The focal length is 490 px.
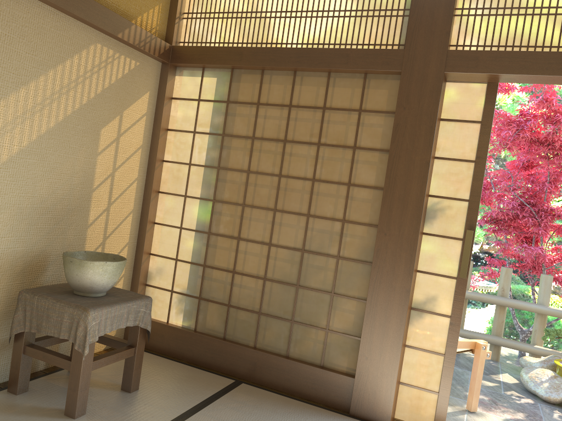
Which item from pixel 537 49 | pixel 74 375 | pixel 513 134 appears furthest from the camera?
pixel 513 134

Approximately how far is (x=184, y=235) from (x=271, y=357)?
44.7 inches

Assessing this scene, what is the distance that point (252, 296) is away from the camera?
11.6ft

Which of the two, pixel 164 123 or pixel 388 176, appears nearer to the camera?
pixel 388 176

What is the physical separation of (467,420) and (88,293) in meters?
2.82

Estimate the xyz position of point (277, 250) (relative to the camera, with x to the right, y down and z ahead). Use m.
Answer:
(-0.02, 0.28, 3.46)

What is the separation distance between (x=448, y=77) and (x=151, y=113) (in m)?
2.17

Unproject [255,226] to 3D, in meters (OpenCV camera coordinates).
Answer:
(-0.19, 0.12, 3.54)

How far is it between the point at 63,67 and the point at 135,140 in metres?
0.79

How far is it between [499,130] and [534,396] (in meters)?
2.79

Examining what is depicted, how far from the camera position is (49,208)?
9.90 feet

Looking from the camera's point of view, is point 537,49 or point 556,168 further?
point 556,168

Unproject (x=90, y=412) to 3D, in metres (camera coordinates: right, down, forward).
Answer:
(-1.04, 1.11, 2.67)

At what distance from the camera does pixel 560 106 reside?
4852mm

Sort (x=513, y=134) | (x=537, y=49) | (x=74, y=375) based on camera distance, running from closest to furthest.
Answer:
(x=74, y=375) < (x=537, y=49) < (x=513, y=134)

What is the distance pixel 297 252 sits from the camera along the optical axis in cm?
340

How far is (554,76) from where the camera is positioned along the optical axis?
2.75 meters

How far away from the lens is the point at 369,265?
3.20 m

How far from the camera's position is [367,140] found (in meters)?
3.24

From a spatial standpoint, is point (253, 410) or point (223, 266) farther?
point (223, 266)

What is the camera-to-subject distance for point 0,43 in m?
2.58

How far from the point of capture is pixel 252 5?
3599 mm

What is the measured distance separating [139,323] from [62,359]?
1.49 feet
